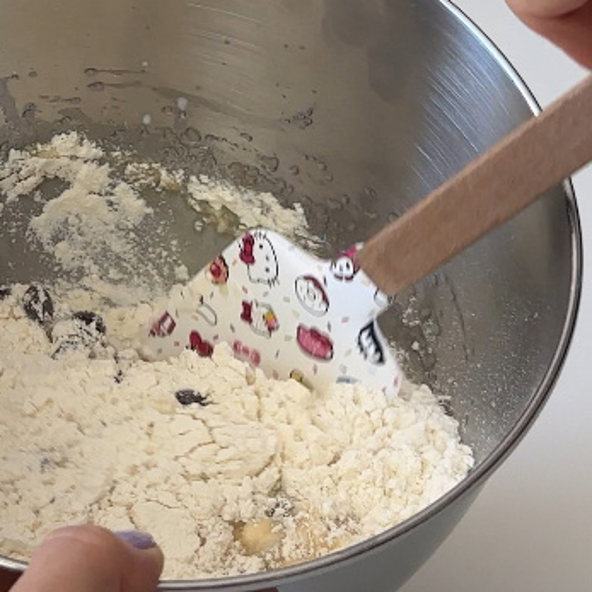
(1) Depth estimate for the bowl rim, please.
Options: 655 mm | 373 mm | 212 mm
Solution: 373 mm
(2) Which is farther from the spot the photo was taken from, the hello kitty patterned spatula head at <284, 314> or pixel <441, 234>?
Options: pixel <441, 234> | the hello kitty patterned spatula head at <284, 314>
Solution: the hello kitty patterned spatula head at <284, 314>
(3) How far away does pixel <106, 217> sit from the point where this was shot?
Options: 1599 mm | 604 mm | 982 mm | 371 mm
Solution: 604 mm
(4) i need the depth for pixel <41, 198>
Options: 1003 mm | 1669 mm | 603 mm | 2777 mm
Solution: 603 mm
